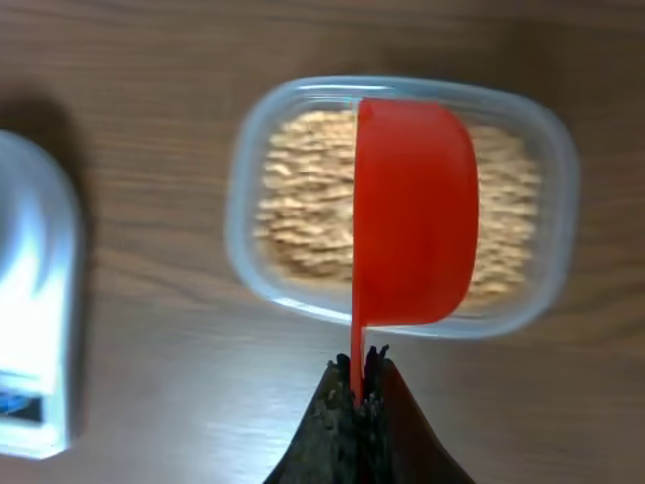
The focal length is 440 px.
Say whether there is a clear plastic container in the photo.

Yes, there is a clear plastic container in the photo.

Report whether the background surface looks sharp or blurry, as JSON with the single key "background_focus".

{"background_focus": "blurry"}

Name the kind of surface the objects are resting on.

A brown wood-grain surface

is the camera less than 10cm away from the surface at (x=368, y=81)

nope

